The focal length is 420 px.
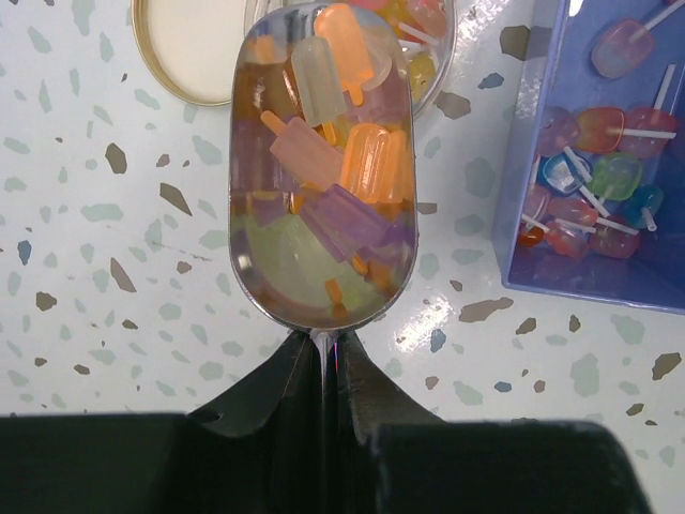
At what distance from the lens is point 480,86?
20.8 centimetres

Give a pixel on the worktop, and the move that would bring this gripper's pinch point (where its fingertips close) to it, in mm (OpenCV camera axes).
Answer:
[107, 269], offset (-159, -18, 138)

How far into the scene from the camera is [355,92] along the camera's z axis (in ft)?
0.435

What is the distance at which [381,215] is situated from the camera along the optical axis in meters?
0.123

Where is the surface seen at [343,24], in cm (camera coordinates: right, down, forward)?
(-0.2, -7.7, 13.5)

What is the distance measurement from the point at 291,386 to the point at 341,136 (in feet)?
0.252

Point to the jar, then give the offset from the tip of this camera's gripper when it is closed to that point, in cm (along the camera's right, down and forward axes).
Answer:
[434, 55], offset (4.5, -11.3, 3.0)

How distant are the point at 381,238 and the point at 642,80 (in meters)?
0.161

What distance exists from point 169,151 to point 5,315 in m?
0.201

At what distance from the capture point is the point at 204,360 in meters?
0.291

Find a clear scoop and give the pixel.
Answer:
(246, 269)

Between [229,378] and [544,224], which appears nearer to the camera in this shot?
[544,224]

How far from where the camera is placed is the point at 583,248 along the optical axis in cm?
20.4

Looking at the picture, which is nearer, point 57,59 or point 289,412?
point 289,412

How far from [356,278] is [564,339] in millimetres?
170

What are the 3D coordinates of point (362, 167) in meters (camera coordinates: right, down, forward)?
(0.004, -0.028, 0.125)

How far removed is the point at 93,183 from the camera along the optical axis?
269 millimetres

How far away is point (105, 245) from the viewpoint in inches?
11.05

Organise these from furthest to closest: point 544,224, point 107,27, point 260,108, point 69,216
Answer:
point 69,216
point 107,27
point 544,224
point 260,108

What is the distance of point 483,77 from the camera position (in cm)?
20.7
